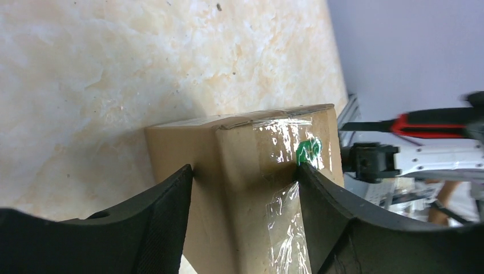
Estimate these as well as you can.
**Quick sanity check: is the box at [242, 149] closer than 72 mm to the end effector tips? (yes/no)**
yes

